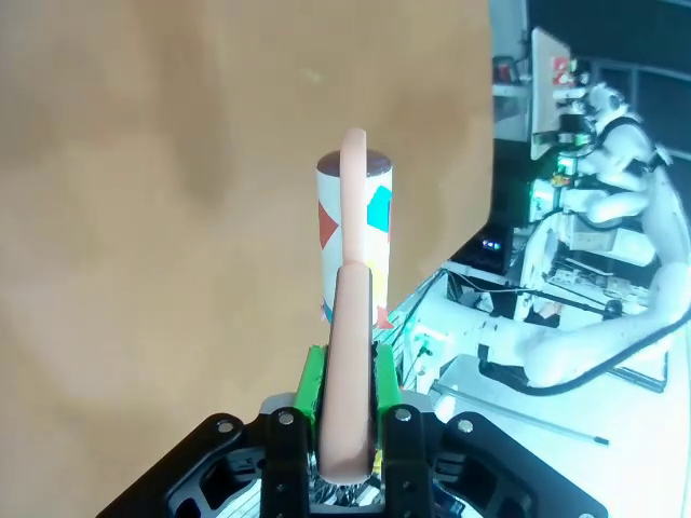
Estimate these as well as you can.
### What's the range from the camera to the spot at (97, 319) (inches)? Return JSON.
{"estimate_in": 10.5}

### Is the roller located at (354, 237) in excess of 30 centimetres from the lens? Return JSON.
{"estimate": false}

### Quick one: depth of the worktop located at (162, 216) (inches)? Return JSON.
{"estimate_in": 11.7}

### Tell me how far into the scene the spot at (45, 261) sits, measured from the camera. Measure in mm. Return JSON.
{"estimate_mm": 224}

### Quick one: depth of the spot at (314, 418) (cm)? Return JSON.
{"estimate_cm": 11.9}

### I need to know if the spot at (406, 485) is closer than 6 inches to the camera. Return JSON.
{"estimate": true}

